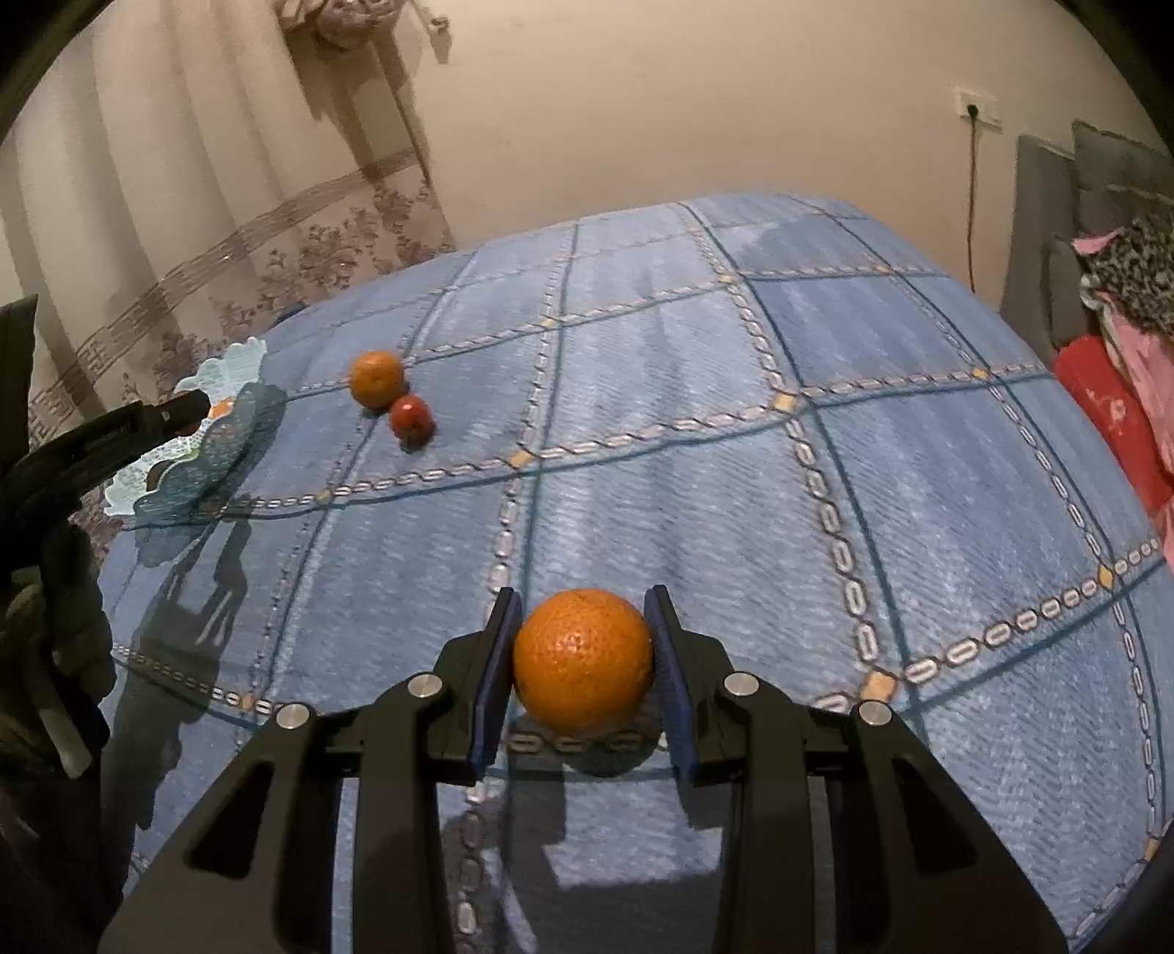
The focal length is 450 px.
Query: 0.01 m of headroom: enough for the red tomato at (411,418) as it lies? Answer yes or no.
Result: no
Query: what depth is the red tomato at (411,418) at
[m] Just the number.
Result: 0.231
